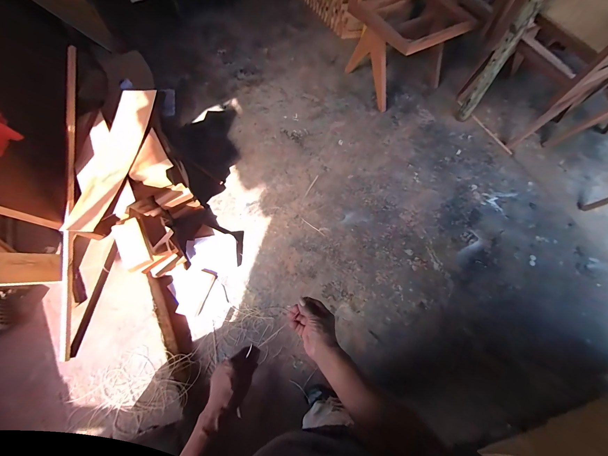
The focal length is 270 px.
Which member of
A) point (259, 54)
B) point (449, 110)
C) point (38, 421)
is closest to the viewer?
point (38, 421)

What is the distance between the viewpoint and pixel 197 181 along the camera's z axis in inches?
58.57

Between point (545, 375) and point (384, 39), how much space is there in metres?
1.775

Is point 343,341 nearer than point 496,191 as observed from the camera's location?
Yes

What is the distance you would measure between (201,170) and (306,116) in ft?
2.401

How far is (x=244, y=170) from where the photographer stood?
63.00 inches

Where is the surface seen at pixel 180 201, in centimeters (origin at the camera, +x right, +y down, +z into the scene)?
(-61.6, -13.3, 133.5)

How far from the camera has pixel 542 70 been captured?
1618mm

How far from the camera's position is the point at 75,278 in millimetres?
1245

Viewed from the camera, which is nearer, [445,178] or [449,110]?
[445,178]

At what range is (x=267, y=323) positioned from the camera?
49.82 inches

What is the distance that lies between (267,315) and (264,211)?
558mm

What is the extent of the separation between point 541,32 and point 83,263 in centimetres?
293.6

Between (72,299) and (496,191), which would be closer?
(72,299)

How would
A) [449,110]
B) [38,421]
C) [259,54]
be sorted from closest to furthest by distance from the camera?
[38,421] → [449,110] → [259,54]

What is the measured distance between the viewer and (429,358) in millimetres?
1156

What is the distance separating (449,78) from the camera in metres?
1.762

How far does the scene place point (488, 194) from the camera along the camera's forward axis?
146.5 cm

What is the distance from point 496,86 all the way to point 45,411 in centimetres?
297.0

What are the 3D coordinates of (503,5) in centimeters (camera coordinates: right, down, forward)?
(98.9, -110.2, 132.8)

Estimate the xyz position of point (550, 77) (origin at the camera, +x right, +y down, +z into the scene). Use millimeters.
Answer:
(1482, -908, 1614)

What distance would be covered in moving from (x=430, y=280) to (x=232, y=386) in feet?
3.648

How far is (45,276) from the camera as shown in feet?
4.105
